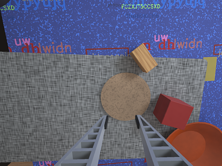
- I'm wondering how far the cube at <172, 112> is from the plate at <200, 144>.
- 5.6 in.
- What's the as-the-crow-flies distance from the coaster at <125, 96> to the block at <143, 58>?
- 3.2 in.
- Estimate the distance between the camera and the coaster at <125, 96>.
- 8.5 in.
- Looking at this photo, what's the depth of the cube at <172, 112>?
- 6.9 in.
